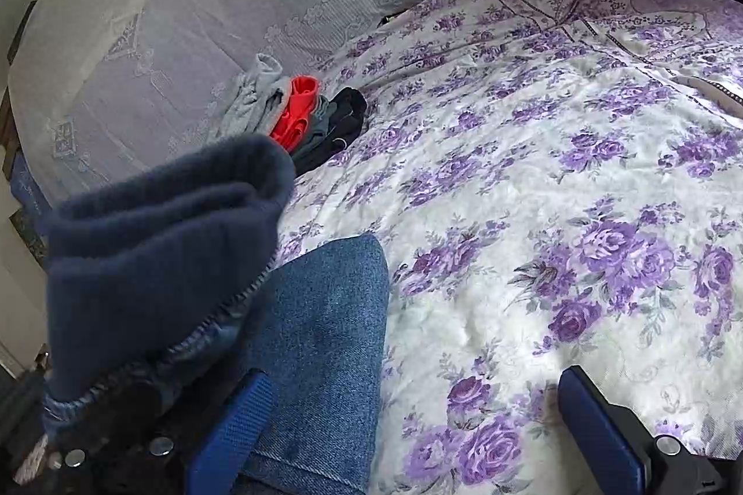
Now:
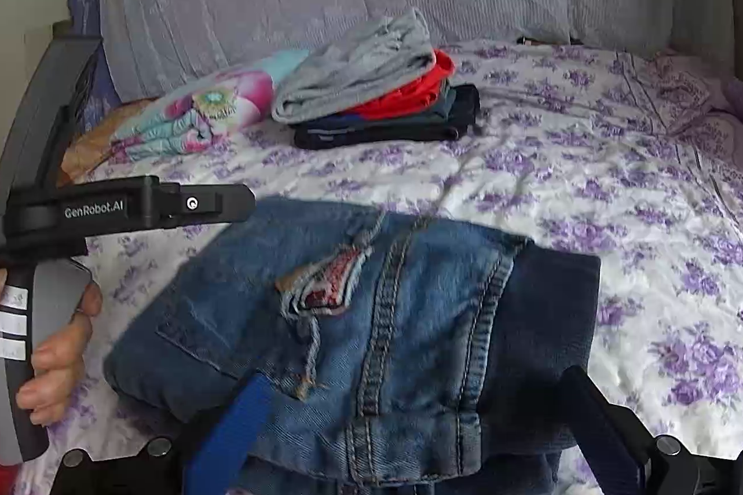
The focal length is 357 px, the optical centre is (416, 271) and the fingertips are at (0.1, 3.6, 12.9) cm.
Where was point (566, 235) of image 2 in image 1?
[427, 185]
